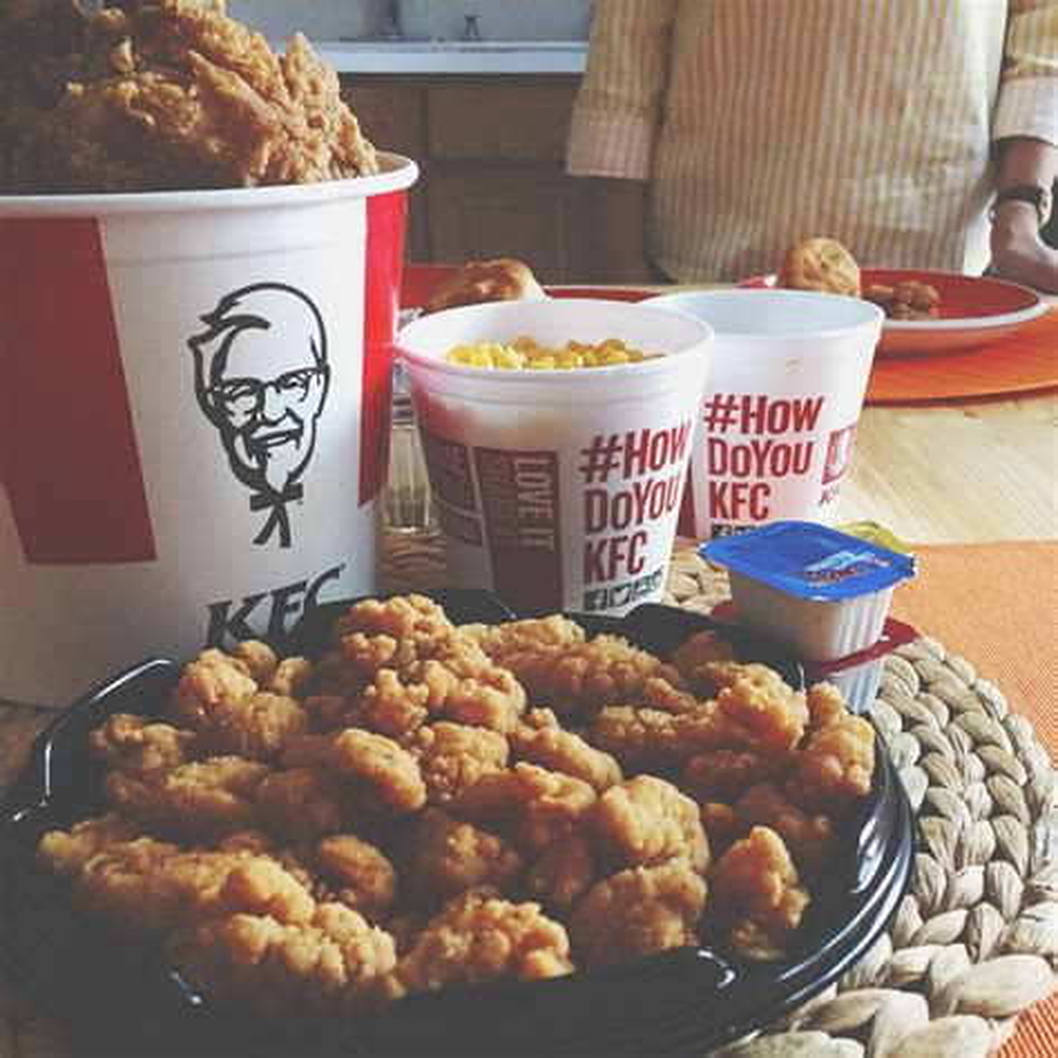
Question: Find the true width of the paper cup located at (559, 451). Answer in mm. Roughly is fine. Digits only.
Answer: 98

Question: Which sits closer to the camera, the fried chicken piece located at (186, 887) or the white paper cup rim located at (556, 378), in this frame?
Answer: fried chicken piece

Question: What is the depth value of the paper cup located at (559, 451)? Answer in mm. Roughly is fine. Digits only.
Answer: 598

